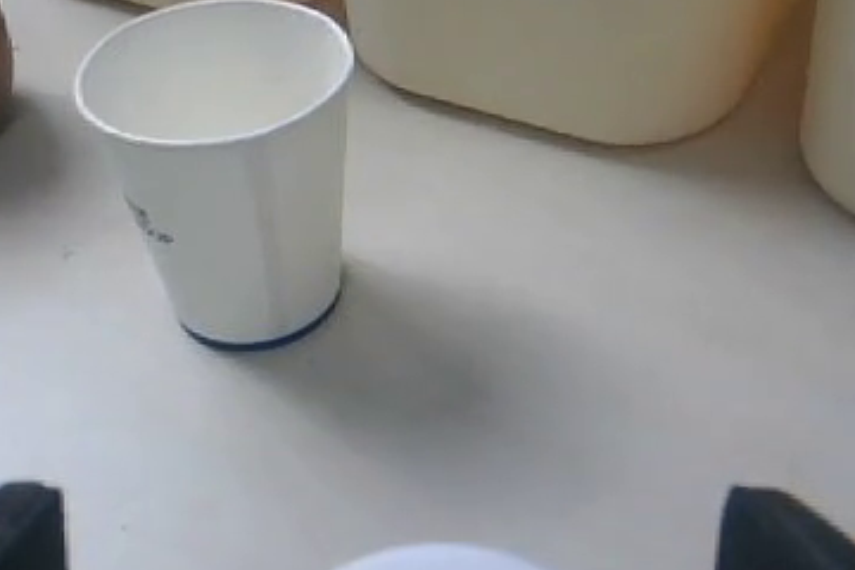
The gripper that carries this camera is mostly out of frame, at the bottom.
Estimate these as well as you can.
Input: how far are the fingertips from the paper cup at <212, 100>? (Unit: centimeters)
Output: 25.3cm
